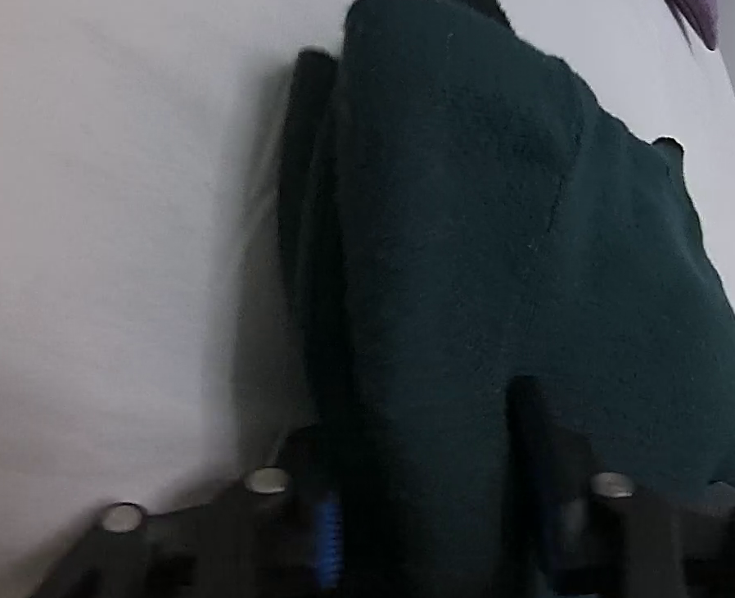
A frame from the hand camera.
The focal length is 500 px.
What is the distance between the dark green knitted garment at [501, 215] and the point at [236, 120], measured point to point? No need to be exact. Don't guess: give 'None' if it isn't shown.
0.07m

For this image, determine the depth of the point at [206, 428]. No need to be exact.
0.09m

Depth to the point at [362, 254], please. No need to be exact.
0.09m

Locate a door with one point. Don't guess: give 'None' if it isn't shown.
None

